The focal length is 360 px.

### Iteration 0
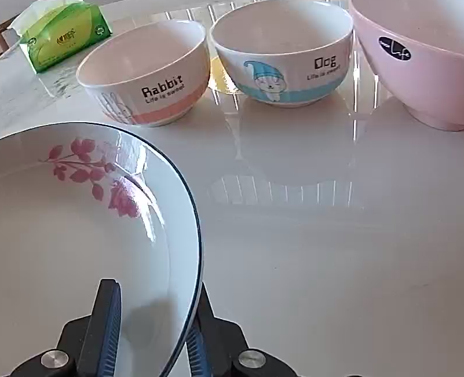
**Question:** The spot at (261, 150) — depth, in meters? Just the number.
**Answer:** 0.26


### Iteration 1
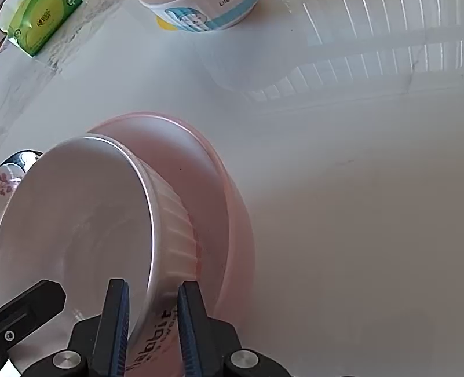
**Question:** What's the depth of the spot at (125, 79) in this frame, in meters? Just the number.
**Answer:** 0.34

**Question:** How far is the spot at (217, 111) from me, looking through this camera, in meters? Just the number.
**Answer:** 0.26

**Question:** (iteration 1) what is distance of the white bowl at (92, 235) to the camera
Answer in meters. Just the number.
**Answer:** 0.18

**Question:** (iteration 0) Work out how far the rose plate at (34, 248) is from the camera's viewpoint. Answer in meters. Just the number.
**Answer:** 0.15

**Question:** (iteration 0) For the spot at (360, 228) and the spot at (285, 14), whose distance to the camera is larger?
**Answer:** spot at (285, 14)

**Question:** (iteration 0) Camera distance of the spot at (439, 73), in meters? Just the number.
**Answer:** 0.17

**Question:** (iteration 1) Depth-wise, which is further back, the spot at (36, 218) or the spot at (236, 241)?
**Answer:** spot at (36, 218)

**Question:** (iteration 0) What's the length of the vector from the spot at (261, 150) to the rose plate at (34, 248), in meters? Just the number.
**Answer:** 0.17

